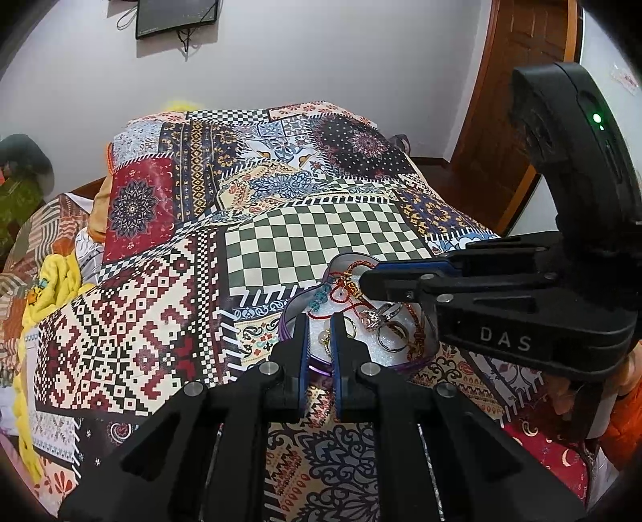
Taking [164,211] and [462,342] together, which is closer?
[462,342]

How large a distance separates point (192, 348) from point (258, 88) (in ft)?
4.31

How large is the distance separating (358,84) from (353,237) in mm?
1415

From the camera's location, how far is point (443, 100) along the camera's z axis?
145.9cm

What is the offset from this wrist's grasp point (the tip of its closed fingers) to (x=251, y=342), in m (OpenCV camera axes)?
(-0.049, 0.024, 0.031)

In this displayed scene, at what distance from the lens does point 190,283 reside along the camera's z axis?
0.18 meters

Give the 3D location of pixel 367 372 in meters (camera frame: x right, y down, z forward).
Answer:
(0.016, 0.039, 0.078)

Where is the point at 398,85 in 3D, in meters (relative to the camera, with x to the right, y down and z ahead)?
(0.504, -1.139, 1.276)

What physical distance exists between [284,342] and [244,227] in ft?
0.49

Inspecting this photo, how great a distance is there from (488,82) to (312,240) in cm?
207.9

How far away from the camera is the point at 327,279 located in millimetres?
172

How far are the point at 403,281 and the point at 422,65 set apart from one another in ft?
5.95

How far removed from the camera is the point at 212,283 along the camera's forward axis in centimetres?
18.4

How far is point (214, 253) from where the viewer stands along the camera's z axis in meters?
0.20

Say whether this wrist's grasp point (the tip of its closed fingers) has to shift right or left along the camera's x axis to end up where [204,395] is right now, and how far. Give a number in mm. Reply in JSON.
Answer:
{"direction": "left", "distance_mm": 37}

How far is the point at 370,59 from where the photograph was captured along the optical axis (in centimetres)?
108.8

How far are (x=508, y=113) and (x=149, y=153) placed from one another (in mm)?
2031

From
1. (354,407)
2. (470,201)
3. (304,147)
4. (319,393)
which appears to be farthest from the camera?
(470,201)

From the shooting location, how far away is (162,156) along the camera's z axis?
1.278 ft

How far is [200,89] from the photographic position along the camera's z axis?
2.960 feet

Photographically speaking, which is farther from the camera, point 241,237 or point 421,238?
point 421,238

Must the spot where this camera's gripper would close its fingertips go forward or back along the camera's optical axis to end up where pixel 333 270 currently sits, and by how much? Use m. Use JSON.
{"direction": "forward", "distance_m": 0.044}

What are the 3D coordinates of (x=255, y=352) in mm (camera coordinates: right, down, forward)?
(-45, 64, 156)

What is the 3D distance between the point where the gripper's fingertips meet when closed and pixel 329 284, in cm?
4.5

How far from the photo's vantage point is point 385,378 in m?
0.07

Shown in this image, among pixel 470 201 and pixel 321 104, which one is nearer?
pixel 321 104

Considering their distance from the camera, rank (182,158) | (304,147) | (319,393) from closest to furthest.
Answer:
(319,393) < (182,158) < (304,147)
